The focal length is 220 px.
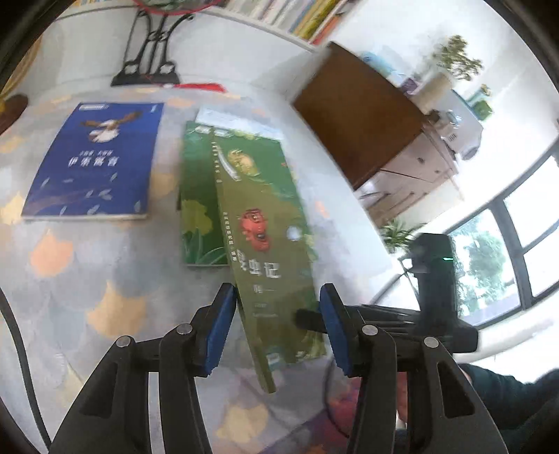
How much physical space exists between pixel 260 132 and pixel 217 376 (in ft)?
1.220

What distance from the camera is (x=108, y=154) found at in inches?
7.35

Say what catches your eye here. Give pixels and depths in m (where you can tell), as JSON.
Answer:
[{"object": "blue book", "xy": [94, 161]}, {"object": "pale book", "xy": [240, 122], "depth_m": 0.349}]

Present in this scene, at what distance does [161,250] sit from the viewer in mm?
184

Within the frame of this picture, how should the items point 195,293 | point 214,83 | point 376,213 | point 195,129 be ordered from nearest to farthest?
point 195,293 → point 195,129 → point 214,83 → point 376,213

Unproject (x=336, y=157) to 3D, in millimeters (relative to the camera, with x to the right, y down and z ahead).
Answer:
(155, -196, 523)

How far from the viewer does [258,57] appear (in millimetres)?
417

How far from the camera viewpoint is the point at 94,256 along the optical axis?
0.143m

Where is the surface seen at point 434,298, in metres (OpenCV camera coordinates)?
(0.123, 0.051, 0.130)

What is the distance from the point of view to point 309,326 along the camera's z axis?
182 millimetres

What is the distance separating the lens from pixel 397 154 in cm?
40.4

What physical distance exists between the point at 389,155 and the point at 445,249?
356 mm

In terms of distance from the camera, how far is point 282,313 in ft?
0.648

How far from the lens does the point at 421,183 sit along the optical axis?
2.625 ft

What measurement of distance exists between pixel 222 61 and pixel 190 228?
454 millimetres

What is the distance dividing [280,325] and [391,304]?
254 mm

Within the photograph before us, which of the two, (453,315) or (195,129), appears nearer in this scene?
(453,315)

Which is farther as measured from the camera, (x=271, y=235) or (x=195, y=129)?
(x=195, y=129)
